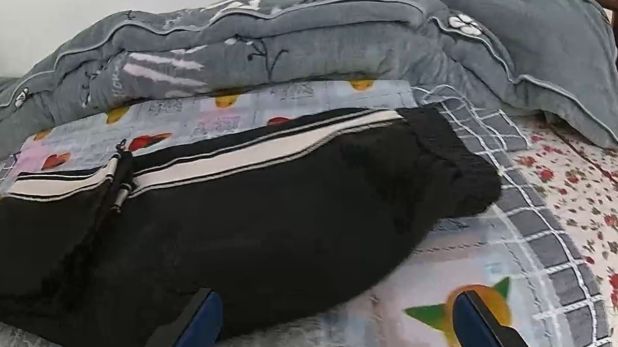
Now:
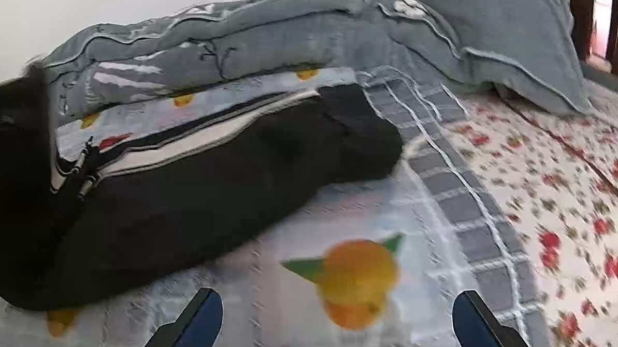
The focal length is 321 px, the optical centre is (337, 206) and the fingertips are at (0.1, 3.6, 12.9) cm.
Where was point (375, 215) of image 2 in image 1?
[480, 257]
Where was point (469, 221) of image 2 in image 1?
[557, 264]
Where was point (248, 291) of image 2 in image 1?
[375, 342]
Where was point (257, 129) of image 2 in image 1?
[334, 148]
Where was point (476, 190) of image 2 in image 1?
[557, 231]
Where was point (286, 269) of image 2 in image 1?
[410, 317]
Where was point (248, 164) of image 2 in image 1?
[328, 188]
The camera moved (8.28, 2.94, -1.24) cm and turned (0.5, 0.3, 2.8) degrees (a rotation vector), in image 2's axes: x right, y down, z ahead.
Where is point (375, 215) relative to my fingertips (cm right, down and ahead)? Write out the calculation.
Match in image 1: (480, 257)
Lens distortion: too large to triangulate
Depth ~ 24.4 cm
Right of the camera = (x - centre x) * depth / focal length = (375 - 337) * 24.4 / 321 = 2.9 cm
Down from the camera = (y - centre y) * depth / focal length = (215 - 206) * 24.4 / 321 = 0.7 cm
Offset = (right, down, depth) - fingertips = (2.9, 0.7, 24.4) - (0.1, 3.6, 12.9) = (2.8, -2.9, 11.5) cm
Is that point where the fingertips would close? no
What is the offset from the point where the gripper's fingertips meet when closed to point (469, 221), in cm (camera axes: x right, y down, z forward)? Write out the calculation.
Match in image 1: (557, 264)
Lens distortion: too large to triangulate
Depth ~ 23.1 cm
Right of the camera ~ 10.1 cm
Down from the camera ~ 1.1 cm
Offset = (right, down, depth) - fingertips = (10.1, 1.1, 23.1) - (0.1, 3.6, 12.9) = (10.0, -2.5, 10.2) cm
Is that point where the fingertips would close? no
